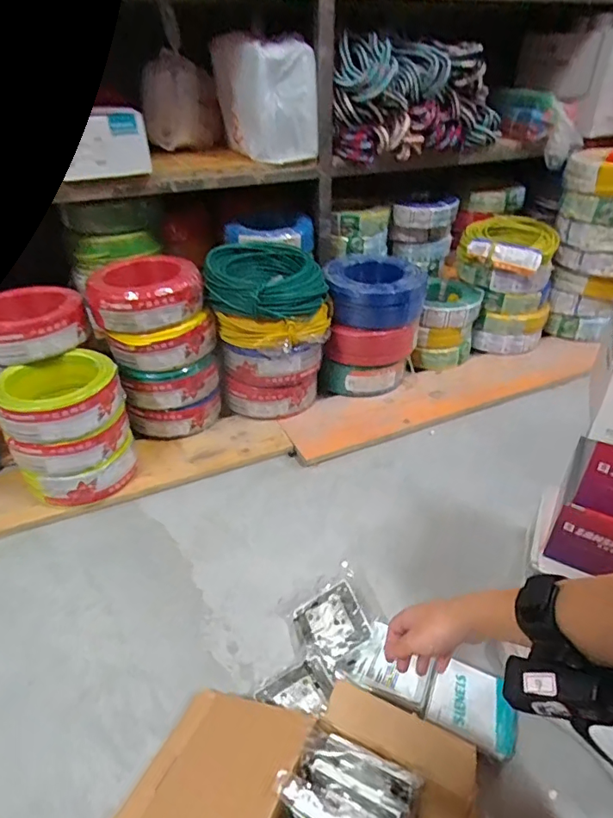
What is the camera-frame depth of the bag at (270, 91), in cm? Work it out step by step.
Edges: (265, 38), (265, 164)
Actual span parallel to the image plane ≈ 24.9 cm
Span in the image = 164 - 38 = 126 px
Focal length ≈ 500 px
Depth = focal length × actual span / span in the image = 500 × 24.9 / 126 = 98.8 cm
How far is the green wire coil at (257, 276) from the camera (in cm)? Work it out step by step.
Edges: (204, 281), (326, 281)
Actual span parallel to the image plane ≈ 23.5 cm
Span in the image = 326 - 204 = 122 px
Depth = focal length × actual span / span in the image = 500 × 23.5 / 122 = 96.3 cm
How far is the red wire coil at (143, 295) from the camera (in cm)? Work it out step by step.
Edges: (85, 301), (203, 289)
Actual span parallel to the image plane ≈ 21.3 cm
Span in the image = √((203 - 85)² + (301 - 289)²) = 119 px
Depth = focal length × actual span / span in the image = 500 × 21.3 / 119 = 89.5 cm
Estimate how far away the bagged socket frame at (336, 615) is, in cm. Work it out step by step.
Edges: (299, 645), (359, 602)
Actual span parallel to the image plane ≈ 9.7 cm
Span in the image = √((359 - 299)² + (645 - 602)²) = 74 px
Depth = focal length × actual span / span in the image = 500 × 9.7 / 74 = 65.5 cm
